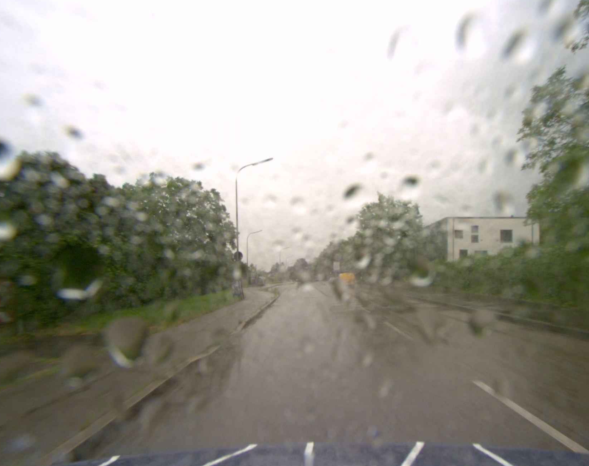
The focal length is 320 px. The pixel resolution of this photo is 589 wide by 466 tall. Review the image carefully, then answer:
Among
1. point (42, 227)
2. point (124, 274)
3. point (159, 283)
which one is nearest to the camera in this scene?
point (42, 227)

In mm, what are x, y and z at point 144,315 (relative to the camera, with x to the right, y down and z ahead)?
(-5181, 2917, 11305)

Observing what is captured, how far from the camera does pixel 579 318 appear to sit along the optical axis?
34.9ft

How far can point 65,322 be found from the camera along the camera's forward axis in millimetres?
9652

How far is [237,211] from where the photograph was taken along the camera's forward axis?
69.0 ft

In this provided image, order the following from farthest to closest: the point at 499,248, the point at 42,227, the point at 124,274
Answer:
the point at 499,248 → the point at 124,274 → the point at 42,227

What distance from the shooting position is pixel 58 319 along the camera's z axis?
30.3 ft

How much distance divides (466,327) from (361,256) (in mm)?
45424

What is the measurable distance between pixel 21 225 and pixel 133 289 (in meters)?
5.88

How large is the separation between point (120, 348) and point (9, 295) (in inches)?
128

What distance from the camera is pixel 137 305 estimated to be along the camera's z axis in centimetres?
1466

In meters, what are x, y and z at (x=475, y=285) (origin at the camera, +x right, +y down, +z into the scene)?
(11.63, 3.36, 19.94)

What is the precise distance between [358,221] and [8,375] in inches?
2086

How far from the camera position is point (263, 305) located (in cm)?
1750

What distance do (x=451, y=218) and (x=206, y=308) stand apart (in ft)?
152

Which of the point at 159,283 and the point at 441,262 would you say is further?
the point at 441,262

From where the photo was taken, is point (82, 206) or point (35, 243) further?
point (82, 206)

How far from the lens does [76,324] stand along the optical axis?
1002 cm

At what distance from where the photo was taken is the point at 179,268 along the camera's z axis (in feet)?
65.1

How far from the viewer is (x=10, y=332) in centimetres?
800

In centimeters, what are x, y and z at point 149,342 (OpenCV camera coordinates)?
(-360, 274, 798)

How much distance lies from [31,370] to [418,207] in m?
56.2
